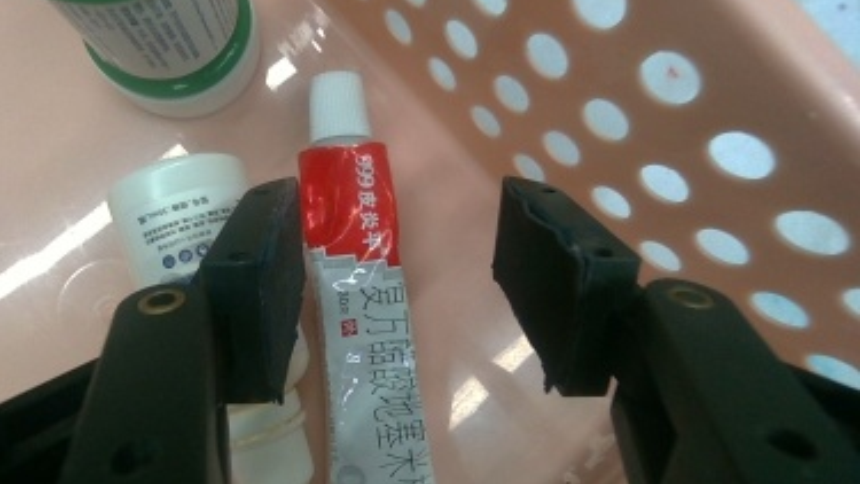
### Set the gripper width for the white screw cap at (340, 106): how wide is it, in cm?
1.2 centimeters

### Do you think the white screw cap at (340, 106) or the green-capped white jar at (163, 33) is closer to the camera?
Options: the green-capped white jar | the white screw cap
the green-capped white jar

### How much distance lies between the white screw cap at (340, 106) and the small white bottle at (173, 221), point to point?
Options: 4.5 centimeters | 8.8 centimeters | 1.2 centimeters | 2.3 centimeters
4.5 centimeters

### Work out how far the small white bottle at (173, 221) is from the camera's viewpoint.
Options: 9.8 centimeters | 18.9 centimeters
9.8 centimeters

